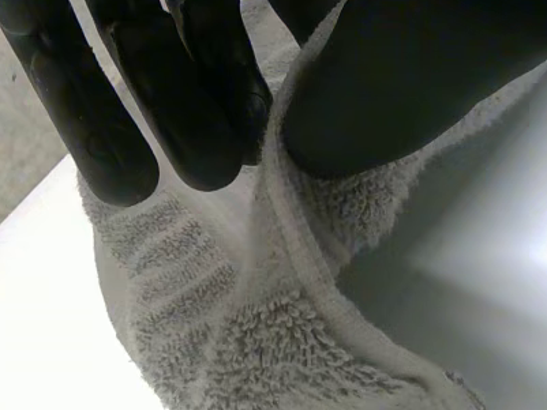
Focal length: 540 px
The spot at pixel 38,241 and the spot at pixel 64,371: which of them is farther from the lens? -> the spot at pixel 38,241
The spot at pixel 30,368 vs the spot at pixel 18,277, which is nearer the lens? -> the spot at pixel 30,368
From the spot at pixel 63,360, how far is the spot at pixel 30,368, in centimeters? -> ~3.6 centimetres
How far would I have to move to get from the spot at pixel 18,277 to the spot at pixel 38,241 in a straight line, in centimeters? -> ~4.2 centimetres
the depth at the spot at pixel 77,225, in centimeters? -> ~45.0 centimetres
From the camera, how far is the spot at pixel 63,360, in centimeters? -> ~31.1 centimetres
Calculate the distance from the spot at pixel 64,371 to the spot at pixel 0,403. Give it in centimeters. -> ~5.9 centimetres
